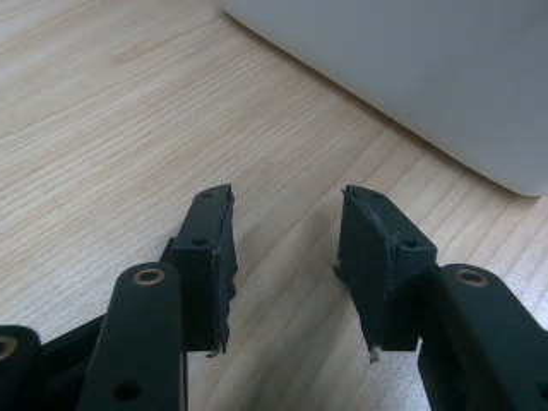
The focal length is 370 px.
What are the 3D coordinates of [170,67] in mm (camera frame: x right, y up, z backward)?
(-43, 57, -152)

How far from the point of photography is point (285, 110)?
0.463 feet

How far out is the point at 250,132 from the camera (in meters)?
0.135

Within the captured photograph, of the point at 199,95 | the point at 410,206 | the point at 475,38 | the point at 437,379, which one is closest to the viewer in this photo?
the point at 437,379

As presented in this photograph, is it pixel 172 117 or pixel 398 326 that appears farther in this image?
pixel 172 117

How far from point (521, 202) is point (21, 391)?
0.138m

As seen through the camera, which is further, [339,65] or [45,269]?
[339,65]

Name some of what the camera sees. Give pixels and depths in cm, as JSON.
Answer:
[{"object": "wooden worktop", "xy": [36, 129], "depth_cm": 13.3}, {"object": "white bin", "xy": [439, 77], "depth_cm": 10.9}]

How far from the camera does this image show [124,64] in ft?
0.500

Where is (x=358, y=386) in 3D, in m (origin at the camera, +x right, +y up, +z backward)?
(0.021, -0.045, -0.094)

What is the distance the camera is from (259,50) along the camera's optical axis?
158 millimetres

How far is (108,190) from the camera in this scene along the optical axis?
120 mm

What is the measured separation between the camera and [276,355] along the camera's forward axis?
9.7 cm

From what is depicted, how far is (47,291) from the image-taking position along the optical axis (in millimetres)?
103

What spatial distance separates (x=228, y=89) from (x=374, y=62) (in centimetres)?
5.6

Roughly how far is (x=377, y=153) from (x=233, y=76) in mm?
65

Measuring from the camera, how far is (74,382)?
0.195 feet
